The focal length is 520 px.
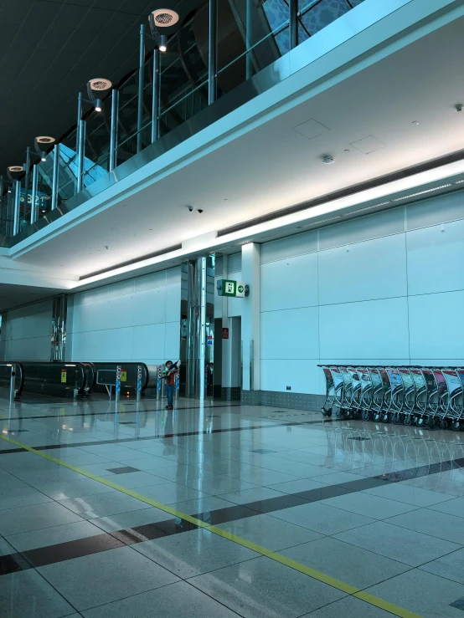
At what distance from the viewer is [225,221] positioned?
15.9 metres

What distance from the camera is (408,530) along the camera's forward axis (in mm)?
4039

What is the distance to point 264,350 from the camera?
15.7 metres

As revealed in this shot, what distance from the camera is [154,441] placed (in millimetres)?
8383

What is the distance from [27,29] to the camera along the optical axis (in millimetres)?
15641

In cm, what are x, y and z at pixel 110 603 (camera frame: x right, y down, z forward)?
(-65, 157, 276)

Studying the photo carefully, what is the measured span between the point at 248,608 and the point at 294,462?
4.15 m

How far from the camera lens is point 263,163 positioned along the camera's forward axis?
11008mm

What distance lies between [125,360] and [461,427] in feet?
52.9

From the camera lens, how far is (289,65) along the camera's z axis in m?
8.51

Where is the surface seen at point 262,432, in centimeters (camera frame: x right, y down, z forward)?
(56, 229, 955)

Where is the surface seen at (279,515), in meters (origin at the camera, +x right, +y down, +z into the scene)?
(0.40, 1.75, 4.39)

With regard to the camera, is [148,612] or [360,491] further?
[360,491]

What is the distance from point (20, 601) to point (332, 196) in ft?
37.7

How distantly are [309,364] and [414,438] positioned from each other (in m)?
5.42

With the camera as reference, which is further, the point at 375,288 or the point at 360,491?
the point at 375,288

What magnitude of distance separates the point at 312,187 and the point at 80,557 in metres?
10.7

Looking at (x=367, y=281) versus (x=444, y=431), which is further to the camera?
(x=367, y=281)

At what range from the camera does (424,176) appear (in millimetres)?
10758

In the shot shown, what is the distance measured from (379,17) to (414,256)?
590 centimetres

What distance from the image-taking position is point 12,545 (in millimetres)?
3605

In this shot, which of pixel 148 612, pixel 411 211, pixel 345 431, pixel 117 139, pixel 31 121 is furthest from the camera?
pixel 31 121

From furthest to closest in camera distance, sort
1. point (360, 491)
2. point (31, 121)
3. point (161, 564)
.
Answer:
1. point (31, 121)
2. point (360, 491)
3. point (161, 564)
